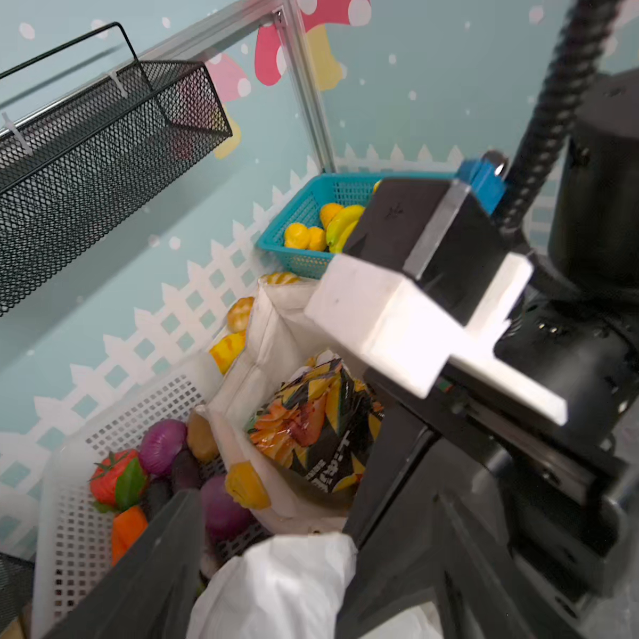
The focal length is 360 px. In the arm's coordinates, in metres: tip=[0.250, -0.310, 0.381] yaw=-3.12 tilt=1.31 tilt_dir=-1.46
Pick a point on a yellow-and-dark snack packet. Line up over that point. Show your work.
Yellow-and-dark snack packet: at (316, 427)
Going straight down, the gripper lands at: (352, 566)
Gap right in the image: about -0.058 m
Gap up in the image: about 0.148 m
Image right, in the arm's axes = (cos(yaw), sin(yaw)) = (cos(-3.12), sin(-3.12)) = (-1.000, -0.022)
Image up, in the arm's axes = (-sin(yaw), cos(yaw)) = (0.022, -1.000)
Move = gap right * image right + gap up * image up = -0.058 * (-1.000, -0.022) + 0.148 * (0.022, -1.000) = (0.061, -0.147) m
Target = tip + move = (0.250, -0.310) + (0.061, -0.147) = (0.311, -0.457) m
Distance to move = sqrt(0.061^2 + (-0.147)^2) = 0.159 m
Already lined up (within 0.02 m)? 0.159 >= 0.02, so no
